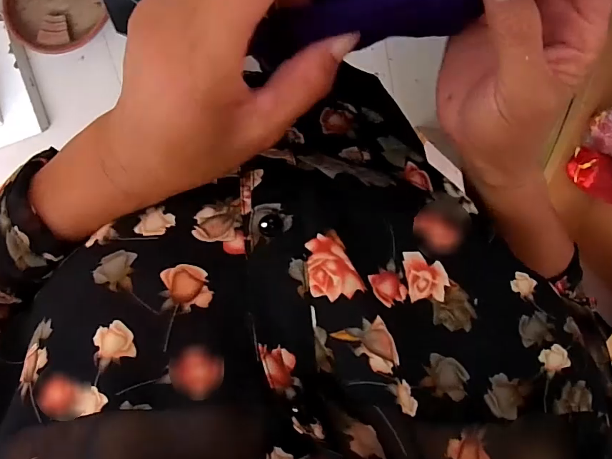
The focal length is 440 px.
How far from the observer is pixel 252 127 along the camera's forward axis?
17.2cm

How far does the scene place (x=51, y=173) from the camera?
20.4cm

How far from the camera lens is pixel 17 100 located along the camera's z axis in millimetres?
1120

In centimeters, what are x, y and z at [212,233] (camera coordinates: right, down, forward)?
(-4.4, 0.2, 20.6)

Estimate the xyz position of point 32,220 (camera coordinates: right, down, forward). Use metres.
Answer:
(-0.143, -0.005, 0.200)

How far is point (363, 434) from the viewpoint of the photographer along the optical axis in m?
0.169

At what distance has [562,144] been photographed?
75.1 cm

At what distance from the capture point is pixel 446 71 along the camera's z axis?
0.210 metres

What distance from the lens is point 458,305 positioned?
0.192 metres

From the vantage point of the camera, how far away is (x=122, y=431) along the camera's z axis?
5.82 inches

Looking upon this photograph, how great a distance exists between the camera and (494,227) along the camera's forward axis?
0.244 metres
